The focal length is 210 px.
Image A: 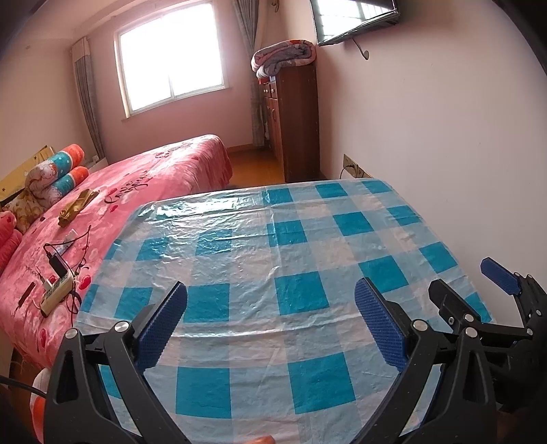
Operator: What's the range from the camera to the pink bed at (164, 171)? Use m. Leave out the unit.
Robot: 0.922
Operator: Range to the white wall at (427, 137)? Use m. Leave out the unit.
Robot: 0.475
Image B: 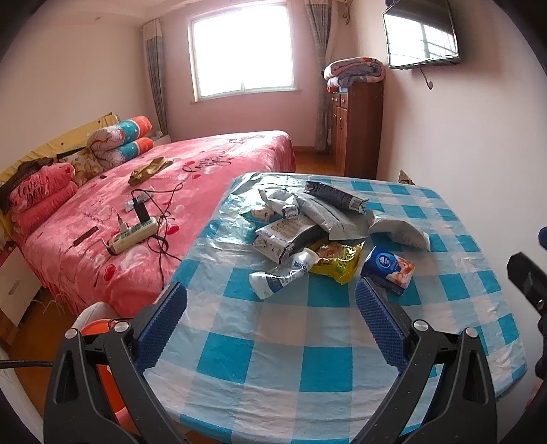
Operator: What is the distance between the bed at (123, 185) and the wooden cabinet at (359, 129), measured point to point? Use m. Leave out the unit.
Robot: 1.769
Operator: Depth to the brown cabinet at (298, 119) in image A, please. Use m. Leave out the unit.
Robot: 1.446
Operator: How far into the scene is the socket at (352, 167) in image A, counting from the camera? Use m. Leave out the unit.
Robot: 1.085
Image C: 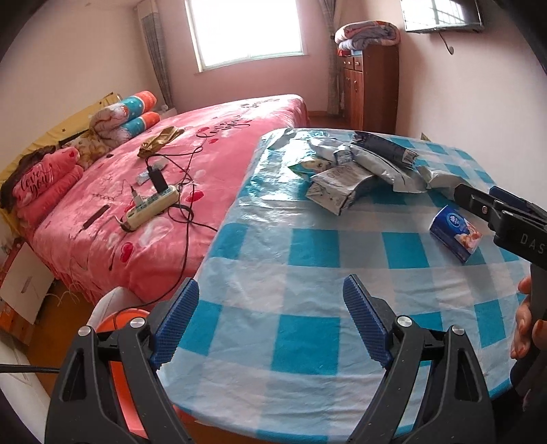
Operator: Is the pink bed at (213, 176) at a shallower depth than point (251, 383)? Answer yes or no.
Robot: no
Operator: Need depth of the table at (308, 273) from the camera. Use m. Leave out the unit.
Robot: 0.210
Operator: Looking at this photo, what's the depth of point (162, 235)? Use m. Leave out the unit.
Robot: 0.431
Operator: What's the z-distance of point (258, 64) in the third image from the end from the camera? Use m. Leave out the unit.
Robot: 1.146
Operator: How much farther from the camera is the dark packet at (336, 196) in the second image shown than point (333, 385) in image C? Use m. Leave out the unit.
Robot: 0.266
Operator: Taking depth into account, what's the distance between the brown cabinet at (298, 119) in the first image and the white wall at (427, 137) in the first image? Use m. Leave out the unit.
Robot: 1.134
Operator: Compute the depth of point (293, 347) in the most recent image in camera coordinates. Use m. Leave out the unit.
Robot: 0.157
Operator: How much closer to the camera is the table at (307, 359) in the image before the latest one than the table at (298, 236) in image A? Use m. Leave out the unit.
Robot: 0.125
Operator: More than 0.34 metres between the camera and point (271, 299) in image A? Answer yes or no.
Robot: no
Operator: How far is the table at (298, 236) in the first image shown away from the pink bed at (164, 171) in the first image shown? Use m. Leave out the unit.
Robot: 0.871
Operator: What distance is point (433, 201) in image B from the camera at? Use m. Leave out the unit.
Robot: 0.448
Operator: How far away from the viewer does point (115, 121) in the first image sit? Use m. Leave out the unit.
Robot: 2.037
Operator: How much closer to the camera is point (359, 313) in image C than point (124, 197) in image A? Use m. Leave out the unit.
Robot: 0.680
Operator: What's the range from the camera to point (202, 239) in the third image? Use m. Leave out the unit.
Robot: 0.405
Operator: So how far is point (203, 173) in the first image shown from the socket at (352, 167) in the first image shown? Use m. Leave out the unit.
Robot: 0.822
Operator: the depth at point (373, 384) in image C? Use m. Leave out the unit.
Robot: 0.119
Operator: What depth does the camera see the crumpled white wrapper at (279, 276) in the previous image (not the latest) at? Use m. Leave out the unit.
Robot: 0.250
